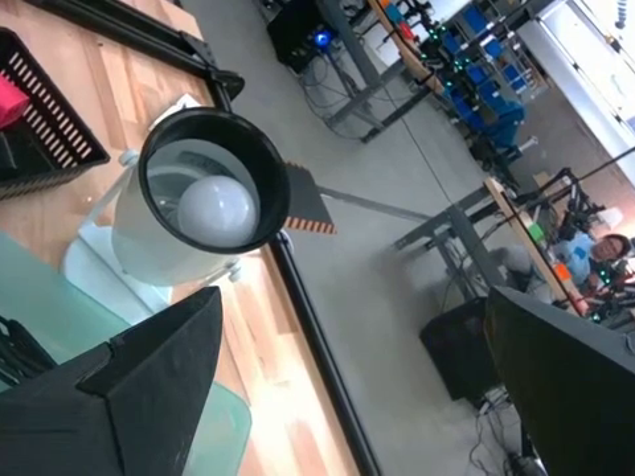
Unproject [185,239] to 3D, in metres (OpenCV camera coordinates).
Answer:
(-0.082, 0.001, 0.272)

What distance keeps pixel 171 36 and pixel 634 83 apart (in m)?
4.276

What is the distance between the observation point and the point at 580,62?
3.844 metres

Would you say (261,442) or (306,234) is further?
(306,234)

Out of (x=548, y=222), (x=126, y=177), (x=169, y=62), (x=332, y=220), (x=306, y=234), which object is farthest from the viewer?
(x=548, y=222)

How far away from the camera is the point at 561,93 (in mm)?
3949

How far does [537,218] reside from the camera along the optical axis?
3.050m

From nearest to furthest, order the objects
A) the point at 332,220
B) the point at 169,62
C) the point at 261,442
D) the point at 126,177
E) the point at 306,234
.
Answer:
1. the point at 126,177
2. the point at 261,442
3. the point at 169,62
4. the point at 306,234
5. the point at 332,220

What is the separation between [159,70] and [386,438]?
5.916 feet

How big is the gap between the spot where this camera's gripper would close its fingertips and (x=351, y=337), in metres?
2.099

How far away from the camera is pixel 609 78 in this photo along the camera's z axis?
146.04 inches

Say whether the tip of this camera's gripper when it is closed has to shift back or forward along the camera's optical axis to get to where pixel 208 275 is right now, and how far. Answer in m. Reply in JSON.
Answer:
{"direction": "forward", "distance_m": 0.243}

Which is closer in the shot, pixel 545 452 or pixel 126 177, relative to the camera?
pixel 545 452

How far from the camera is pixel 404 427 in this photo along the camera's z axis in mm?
2056

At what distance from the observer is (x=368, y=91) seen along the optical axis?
3.340 meters

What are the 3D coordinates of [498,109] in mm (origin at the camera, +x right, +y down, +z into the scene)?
(1775, -1267, 4206)

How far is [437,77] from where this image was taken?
345.1 centimetres

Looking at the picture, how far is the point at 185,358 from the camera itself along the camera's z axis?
0.083 meters

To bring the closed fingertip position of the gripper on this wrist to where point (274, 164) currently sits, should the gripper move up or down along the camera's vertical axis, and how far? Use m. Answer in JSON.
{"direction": "up", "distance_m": 0.074}

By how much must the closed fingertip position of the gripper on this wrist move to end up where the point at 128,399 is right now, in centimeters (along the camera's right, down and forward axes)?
(-4.0, 0.6, -4.5)

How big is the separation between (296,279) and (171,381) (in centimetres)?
52.3

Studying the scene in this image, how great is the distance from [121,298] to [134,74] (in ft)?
1.150

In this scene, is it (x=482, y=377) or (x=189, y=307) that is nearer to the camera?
(x=189, y=307)

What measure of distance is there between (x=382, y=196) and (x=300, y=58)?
1276mm

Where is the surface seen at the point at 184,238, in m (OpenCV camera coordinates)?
(-0.083, 0.000, 0.271)

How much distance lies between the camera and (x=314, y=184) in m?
2.682

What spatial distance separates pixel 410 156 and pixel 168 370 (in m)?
4.708
